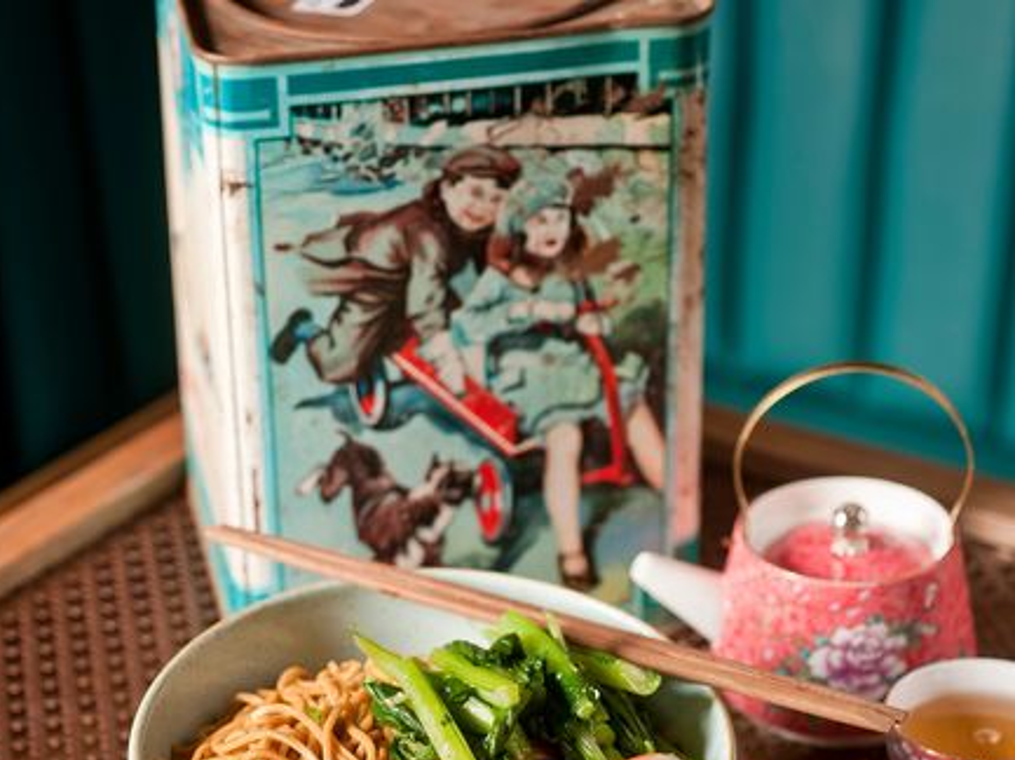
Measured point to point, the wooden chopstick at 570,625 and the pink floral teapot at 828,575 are 0.108 m apart.
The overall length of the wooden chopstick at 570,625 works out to 0.227 m.
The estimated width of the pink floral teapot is 0.115 m.
